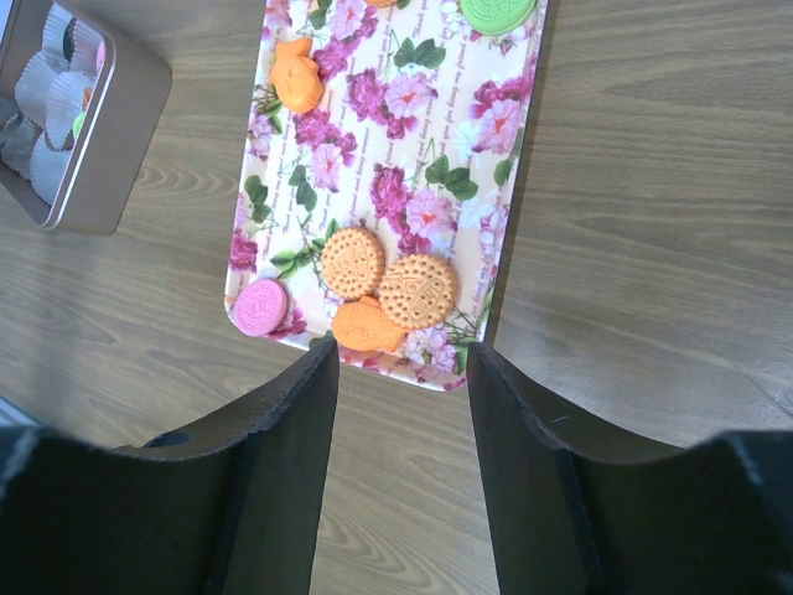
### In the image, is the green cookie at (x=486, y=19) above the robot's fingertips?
Yep.

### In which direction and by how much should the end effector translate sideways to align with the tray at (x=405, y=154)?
4 millimetres to the right.

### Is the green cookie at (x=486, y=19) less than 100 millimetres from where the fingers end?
Nope.

